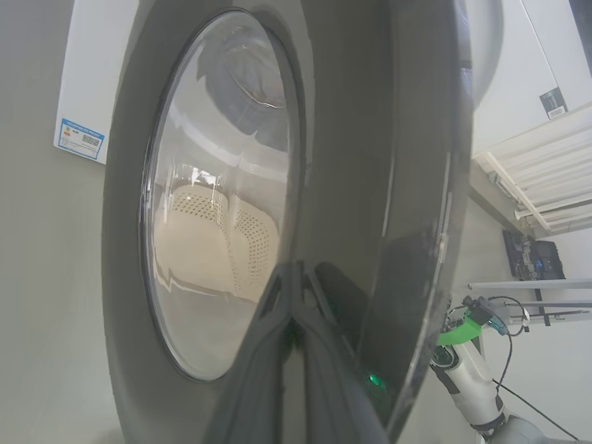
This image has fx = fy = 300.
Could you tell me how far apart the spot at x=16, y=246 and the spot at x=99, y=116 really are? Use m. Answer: Somewhere around 0.278 meters.
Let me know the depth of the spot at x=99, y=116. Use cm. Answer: 46.8 centimeters, roughly.
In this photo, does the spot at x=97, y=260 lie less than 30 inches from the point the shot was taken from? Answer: yes
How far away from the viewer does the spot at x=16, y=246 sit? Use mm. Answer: That's 514 millimeters.
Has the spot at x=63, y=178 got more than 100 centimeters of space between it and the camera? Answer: no
